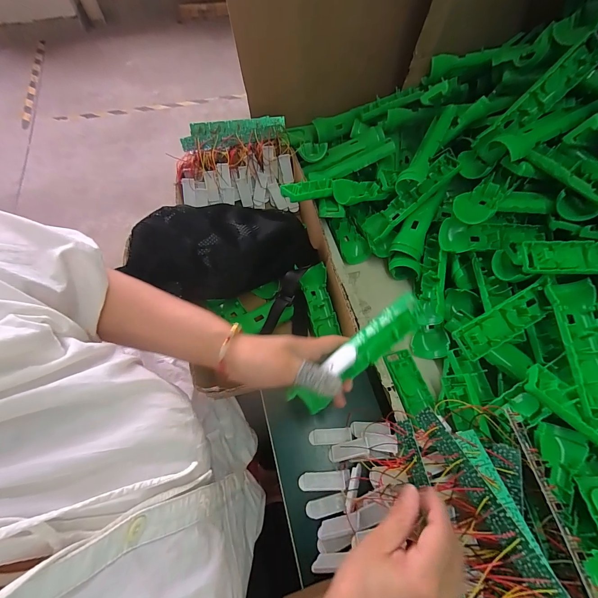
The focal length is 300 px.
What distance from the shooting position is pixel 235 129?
20.61 inches

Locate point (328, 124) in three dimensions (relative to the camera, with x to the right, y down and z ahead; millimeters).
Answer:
(54, -327, 569)

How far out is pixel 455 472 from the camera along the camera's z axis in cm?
30.8

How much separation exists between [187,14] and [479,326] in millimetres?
1939

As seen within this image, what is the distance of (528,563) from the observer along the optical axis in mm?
253

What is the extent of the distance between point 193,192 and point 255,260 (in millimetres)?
179

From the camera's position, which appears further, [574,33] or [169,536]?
[574,33]

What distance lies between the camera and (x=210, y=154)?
20.07 inches

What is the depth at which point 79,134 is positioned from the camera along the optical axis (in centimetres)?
129.1

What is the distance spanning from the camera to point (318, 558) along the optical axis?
0.356 metres

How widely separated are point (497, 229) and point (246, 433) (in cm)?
47.5

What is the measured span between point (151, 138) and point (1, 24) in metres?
0.558

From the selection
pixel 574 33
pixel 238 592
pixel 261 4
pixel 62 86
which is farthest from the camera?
pixel 62 86

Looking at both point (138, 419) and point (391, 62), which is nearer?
point (138, 419)

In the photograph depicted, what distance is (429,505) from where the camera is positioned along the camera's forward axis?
0.248 m

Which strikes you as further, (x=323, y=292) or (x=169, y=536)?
(x=323, y=292)

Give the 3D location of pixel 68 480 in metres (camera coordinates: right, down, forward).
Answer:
(-0.128, 0.101, 0.168)

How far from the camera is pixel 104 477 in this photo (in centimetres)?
18.6

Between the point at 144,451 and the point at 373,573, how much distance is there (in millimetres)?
184

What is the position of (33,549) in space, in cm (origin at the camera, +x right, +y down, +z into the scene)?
(-12.7, 12.0, 14.6)

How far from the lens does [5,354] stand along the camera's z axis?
0.164m

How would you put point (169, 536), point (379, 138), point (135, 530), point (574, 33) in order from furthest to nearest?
1. point (379, 138)
2. point (574, 33)
3. point (169, 536)
4. point (135, 530)

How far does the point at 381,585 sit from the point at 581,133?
51.3 centimetres
